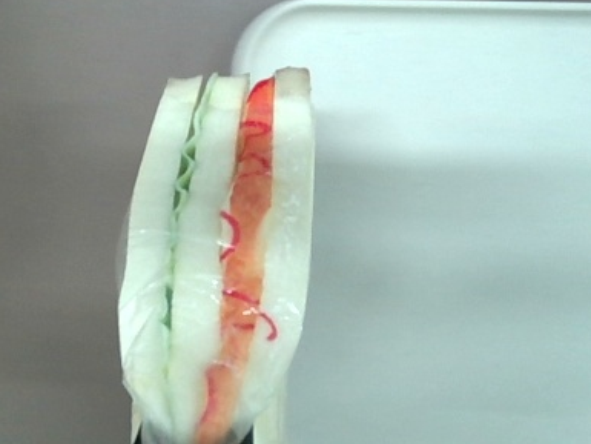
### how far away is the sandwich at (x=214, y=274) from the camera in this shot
The sandwich at (x=214, y=274) sits about 13.0 centimetres away.

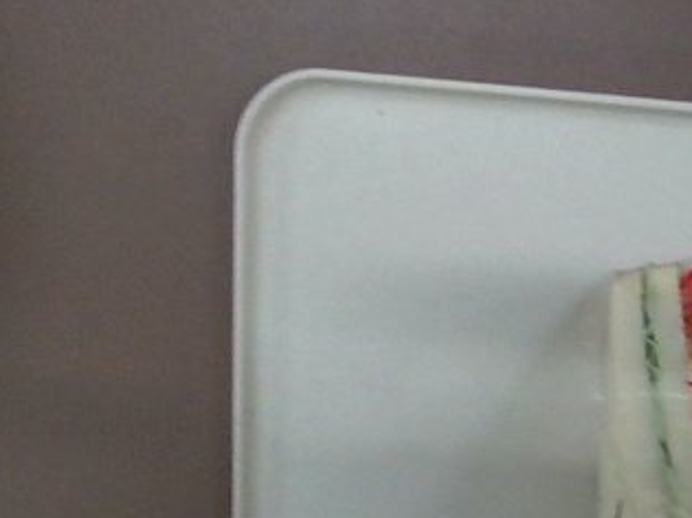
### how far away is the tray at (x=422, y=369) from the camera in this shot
The tray at (x=422, y=369) sits about 36.4 centimetres away.

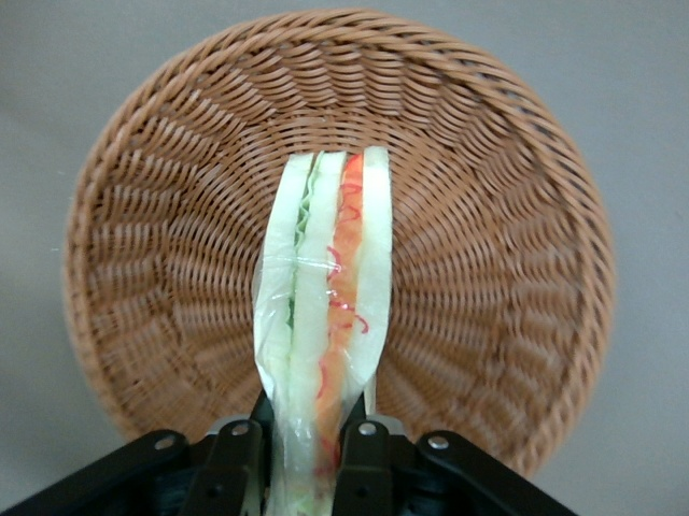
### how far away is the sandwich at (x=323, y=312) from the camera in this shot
The sandwich at (x=323, y=312) sits about 14.5 centimetres away.

